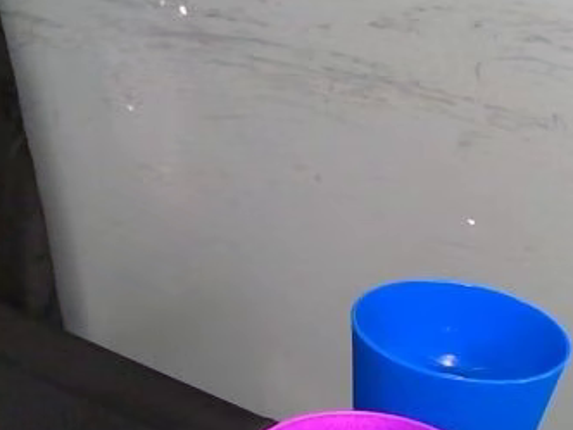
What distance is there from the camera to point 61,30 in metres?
0.812

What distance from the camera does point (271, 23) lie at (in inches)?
25.43

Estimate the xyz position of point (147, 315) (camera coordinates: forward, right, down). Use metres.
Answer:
(0.912, -0.186, 0.135)

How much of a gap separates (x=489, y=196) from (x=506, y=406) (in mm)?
424

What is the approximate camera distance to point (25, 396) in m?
0.431

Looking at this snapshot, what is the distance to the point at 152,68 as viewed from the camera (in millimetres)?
751

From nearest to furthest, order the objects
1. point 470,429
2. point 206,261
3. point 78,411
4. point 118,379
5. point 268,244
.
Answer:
point 470,429 → point 78,411 → point 118,379 → point 268,244 → point 206,261

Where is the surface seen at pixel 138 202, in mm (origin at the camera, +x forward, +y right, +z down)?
(842, -180, -14)

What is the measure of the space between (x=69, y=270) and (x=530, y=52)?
2.295 ft

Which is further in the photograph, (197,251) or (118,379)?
(197,251)

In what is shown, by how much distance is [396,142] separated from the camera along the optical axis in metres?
0.613

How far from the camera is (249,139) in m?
0.709

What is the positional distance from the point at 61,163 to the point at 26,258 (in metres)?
0.131

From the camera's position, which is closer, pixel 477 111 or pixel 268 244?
pixel 477 111

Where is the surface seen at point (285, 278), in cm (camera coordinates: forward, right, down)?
(74.8, 0.0, 7.1)

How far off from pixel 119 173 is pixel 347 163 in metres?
0.323

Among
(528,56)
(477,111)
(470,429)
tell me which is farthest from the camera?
(477,111)

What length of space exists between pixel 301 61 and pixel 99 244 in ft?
1.383

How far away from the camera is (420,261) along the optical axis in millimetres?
641

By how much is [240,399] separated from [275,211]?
0.939ft

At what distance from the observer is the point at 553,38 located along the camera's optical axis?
0.510m

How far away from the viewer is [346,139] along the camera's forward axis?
64.2 cm

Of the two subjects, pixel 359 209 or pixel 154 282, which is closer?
pixel 359 209
